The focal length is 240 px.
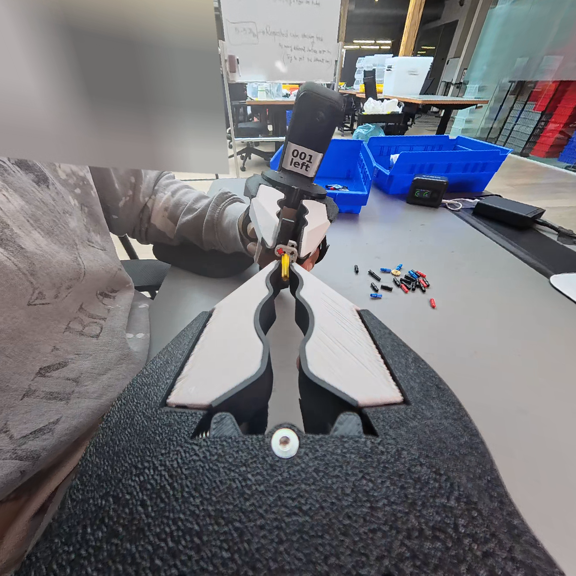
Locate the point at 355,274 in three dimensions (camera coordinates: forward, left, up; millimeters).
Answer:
(375, -106, 22)

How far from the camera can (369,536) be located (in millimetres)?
40

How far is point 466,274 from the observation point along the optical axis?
14.65 inches

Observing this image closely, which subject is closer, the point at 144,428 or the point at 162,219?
the point at 144,428

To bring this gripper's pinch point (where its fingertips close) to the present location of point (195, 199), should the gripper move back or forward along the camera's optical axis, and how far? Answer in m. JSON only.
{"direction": "forward", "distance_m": 0.212}

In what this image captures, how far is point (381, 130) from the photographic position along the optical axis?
2.28m

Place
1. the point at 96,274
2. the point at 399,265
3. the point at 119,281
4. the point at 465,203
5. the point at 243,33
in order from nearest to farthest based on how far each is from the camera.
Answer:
the point at 96,274 → the point at 119,281 → the point at 399,265 → the point at 465,203 → the point at 243,33

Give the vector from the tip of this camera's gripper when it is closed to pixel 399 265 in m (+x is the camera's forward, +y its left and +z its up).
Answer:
(0.232, -0.177, 0.022)

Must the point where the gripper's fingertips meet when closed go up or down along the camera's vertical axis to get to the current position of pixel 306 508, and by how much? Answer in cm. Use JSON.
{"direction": "down", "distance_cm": 5.4}

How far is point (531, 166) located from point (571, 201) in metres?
1.49

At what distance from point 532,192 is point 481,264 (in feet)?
11.04

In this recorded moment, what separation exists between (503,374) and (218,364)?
0.30 metres

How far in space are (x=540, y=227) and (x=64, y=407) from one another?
30.70 inches

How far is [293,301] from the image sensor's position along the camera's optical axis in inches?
12.98

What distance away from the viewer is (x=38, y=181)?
201 millimetres

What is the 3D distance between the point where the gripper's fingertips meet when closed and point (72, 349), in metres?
0.19

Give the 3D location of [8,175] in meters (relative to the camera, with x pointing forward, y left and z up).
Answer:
(0.179, 0.208, 0.084)

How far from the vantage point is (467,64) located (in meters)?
4.71

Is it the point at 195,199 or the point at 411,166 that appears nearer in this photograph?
the point at 195,199

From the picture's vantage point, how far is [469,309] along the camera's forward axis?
0.32 metres

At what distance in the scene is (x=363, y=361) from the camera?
0.246 feet

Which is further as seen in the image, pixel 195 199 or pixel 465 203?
pixel 465 203

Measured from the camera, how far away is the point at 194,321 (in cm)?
9.0

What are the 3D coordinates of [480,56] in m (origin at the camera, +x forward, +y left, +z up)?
(4.310, -3.437, 4.128)

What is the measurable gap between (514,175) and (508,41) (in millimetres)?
2735

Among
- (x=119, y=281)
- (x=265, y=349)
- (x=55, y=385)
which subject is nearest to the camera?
(x=265, y=349)

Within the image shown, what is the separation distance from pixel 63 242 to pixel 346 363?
10.09 inches
